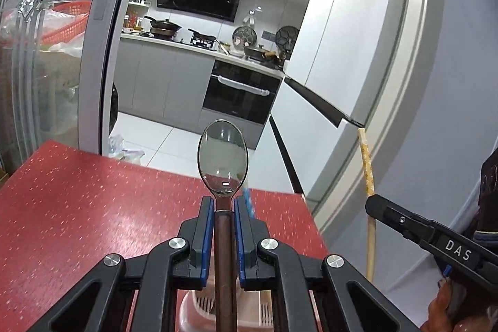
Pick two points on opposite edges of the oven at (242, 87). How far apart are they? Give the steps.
Physical span ≈ 45.8 cm
Edges: (235, 116), (248, 68)
Span in pixels = √((248 − 235)² + (116 − 68)²) = 50 px
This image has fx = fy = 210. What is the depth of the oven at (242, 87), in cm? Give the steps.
Depth = focal length × physical span / span in pixels = 210 × 45.8 / 50 = 192.4 cm
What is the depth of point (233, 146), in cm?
15.0
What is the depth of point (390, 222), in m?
0.130
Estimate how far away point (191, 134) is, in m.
2.010
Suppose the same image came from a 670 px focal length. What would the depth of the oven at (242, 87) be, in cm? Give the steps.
Depth = focal length × physical span / span in pixels = 670 × 45.8 / 50 = 613.7 cm
